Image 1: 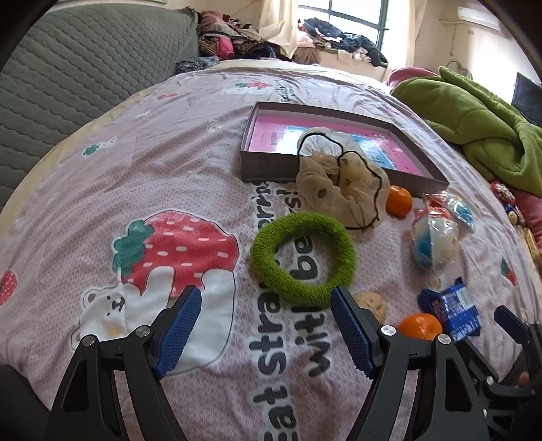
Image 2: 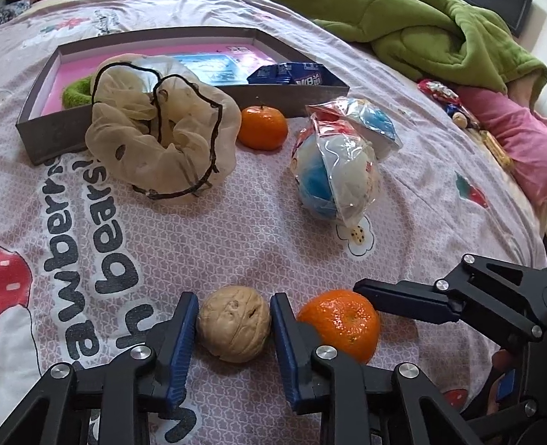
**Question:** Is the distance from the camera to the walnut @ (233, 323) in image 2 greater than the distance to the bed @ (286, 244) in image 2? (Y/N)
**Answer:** N

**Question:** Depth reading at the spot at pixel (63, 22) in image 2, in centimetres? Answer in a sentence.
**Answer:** The camera is separated from the spot at pixel (63, 22) in image 2 by 34.3 centimeters.

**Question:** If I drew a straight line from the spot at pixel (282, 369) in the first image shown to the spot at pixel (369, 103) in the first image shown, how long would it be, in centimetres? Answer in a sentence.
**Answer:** distance from the spot at pixel (282, 369) in the first image shown to the spot at pixel (369, 103) in the first image shown is roughly 73.5 centimeters

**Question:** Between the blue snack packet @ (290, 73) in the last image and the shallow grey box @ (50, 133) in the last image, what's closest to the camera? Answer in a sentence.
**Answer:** Of the blue snack packet @ (290, 73) in the last image and the shallow grey box @ (50, 133) in the last image, the shallower in depth is the shallow grey box.

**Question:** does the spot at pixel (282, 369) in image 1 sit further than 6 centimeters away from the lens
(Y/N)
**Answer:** Y

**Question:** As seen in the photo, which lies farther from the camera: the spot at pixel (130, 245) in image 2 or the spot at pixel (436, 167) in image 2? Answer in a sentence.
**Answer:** From the camera's viewpoint, the farther of the spot at pixel (130, 245) in image 2 and the spot at pixel (436, 167) in image 2 is the spot at pixel (436, 167) in image 2.

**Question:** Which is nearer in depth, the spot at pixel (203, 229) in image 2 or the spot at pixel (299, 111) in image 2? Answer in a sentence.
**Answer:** Of the spot at pixel (203, 229) in image 2 and the spot at pixel (299, 111) in image 2, the one in front from the camera's view is the spot at pixel (203, 229) in image 2.

